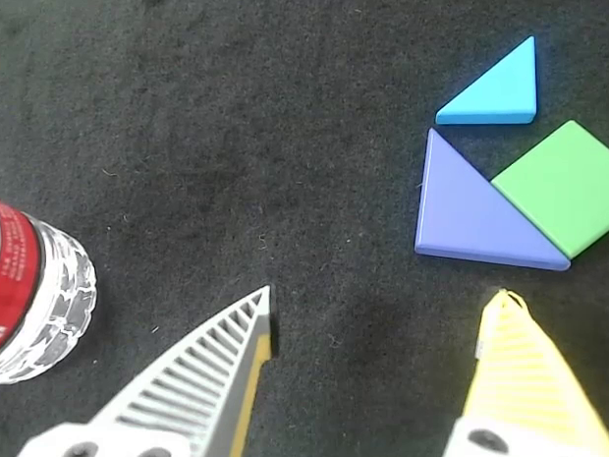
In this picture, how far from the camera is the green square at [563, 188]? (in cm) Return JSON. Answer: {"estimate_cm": 14.5}
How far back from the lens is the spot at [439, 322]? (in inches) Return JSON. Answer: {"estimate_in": 5.9}
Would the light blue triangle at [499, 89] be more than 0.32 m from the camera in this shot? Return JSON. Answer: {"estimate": false}
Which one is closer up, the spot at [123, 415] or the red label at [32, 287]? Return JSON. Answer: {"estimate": "spot at [123, 415]"}
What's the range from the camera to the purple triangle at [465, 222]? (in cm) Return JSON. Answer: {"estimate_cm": 14.8}
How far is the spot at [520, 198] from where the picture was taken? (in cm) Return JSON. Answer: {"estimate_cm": 14.6}
